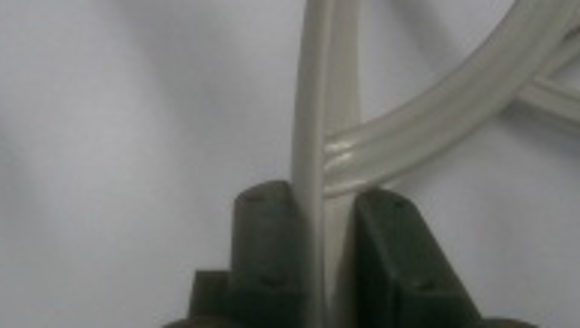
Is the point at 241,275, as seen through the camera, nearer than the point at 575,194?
Yes

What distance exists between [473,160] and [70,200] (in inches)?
4.23

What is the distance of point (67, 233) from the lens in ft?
0.55

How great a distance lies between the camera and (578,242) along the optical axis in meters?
0.17

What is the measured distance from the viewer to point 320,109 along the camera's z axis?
3.60 inches

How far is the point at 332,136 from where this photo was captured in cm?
9.2

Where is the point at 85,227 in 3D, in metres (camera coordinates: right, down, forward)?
(-0.054, 0.017, 0.168)

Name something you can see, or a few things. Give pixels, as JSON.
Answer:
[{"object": "pale grey plastic coat hanger", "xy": [329, 151]}]

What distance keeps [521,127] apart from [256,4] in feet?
0.26

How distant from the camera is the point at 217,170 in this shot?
0.570 ft

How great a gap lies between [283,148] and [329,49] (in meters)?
0.09

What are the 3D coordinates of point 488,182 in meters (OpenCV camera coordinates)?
(0.052, 0.005, 0.176)

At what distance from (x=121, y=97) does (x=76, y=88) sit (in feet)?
0.04

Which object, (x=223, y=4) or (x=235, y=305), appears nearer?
(x=235, y=305)

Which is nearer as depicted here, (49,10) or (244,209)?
(244,209)

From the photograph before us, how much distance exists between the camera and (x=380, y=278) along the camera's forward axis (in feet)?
0.26

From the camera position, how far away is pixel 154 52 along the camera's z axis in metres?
0.18

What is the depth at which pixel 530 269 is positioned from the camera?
0.17 m
